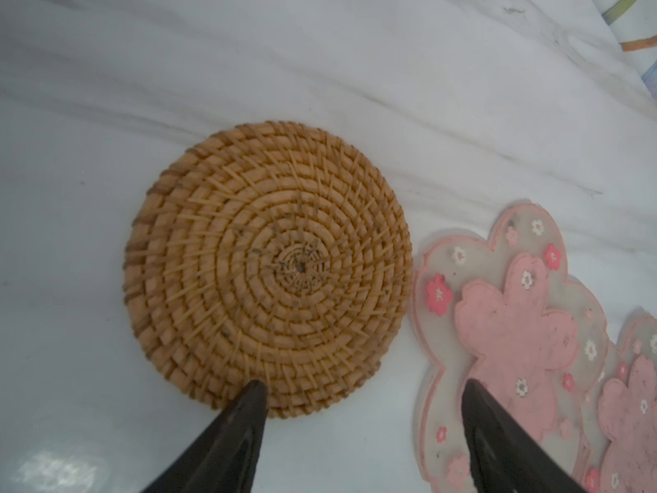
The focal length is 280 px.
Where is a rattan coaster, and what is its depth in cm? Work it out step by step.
Pixel: (268, 252)
Edges: (127, 246), (410, 288)
Size in pixels = √((410 - 127)² + (288 - 246)²) = 286 px
True size ≈ 10.8 cm
Depth = focal length · true size / size in pixels = 280 · 10.8 / 286 = 10.6 cm
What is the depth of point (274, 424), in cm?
10.6
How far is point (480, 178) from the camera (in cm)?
15.7
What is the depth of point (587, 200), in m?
0.198
